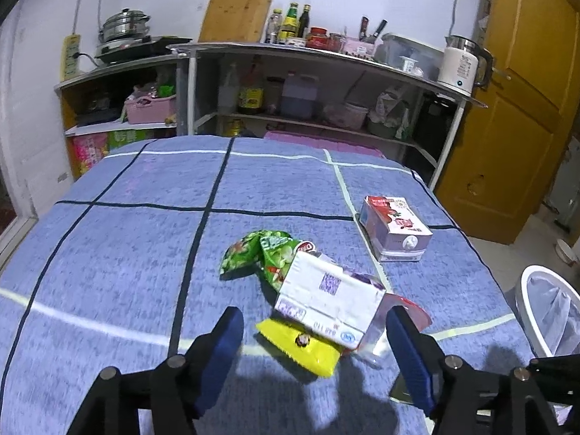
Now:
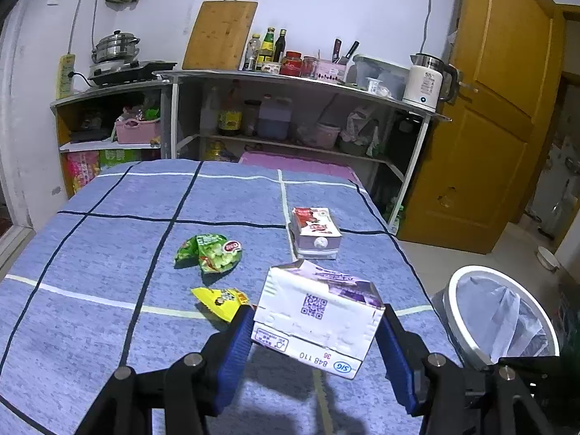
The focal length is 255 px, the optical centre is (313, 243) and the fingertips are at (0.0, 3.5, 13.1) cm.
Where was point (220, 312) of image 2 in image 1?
[304, 357]
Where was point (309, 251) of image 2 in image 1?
[395, 252]
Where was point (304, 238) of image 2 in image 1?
[392, 237]
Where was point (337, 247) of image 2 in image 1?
[425, 248]
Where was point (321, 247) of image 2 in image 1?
[410, 248]
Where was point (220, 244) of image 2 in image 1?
[290, 248]
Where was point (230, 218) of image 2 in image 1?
[283, 207]
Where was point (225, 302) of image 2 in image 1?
[311, 341]
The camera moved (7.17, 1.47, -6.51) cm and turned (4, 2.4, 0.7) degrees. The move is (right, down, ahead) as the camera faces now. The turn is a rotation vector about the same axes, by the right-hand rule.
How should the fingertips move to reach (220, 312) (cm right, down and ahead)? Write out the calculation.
In image 1: (304, 357)
Lens distortion: too large to triangulate
Estimated depth: about 18.8 cm
Right of the camera: about -7.4 cm
Down from the camera: about 5.5 cm
Offset = (right, down, depth) - fingertips = (-7.4, 5.5, 18.8) - (0.0, 3.5, 13.1) = (-7.4, 2.0, 5.7) cm
Would the fingertips close on that exact spot? no
